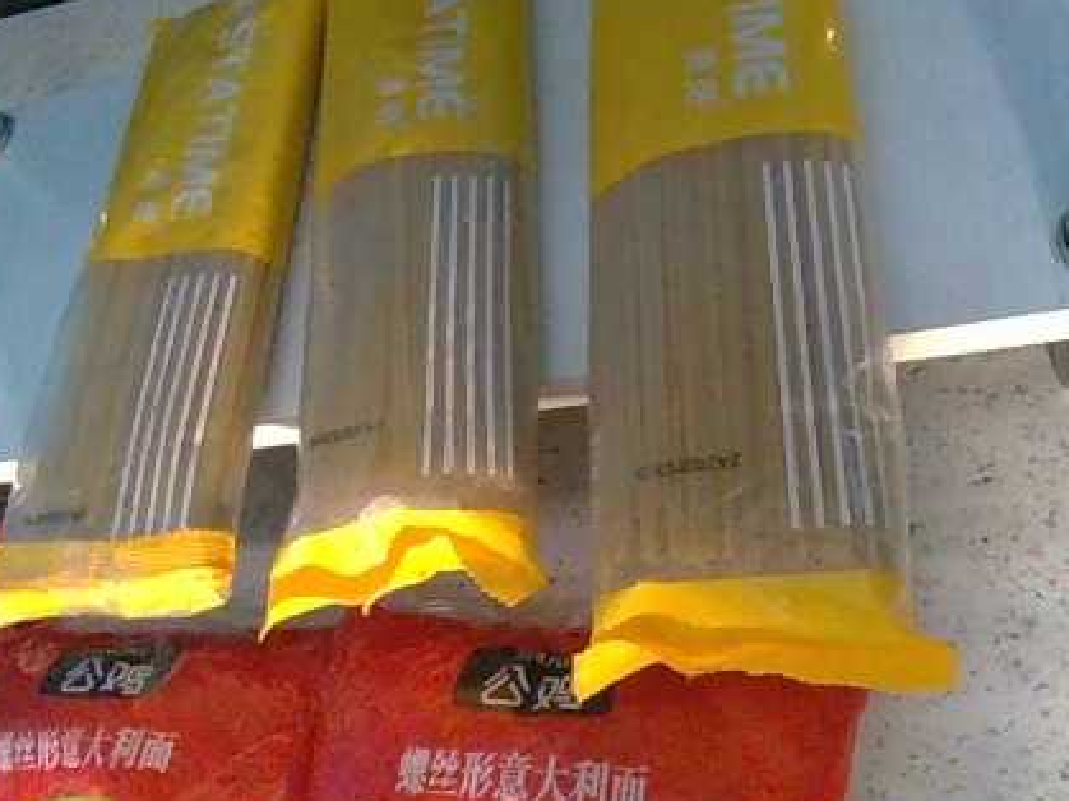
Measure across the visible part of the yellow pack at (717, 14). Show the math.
True size ≈ 8.1 cm
Edge pixels: (593, 30), (839, 0)
Size in the image = √((839 - 593)² + (30 - 0)²) = 248 px
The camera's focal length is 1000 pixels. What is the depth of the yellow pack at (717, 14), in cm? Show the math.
Distance from the camera = focal length · true size / size in the image = 1000 · 8.1 / 248 = 32.7 cm
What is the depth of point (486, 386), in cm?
28.2
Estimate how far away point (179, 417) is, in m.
0.316
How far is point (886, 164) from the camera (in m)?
0.294
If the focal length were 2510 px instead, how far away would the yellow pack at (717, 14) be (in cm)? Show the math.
Distance from the camera = focal length · true size / size in the image = 2510 · 8.1 / 248 = 82.0 cm
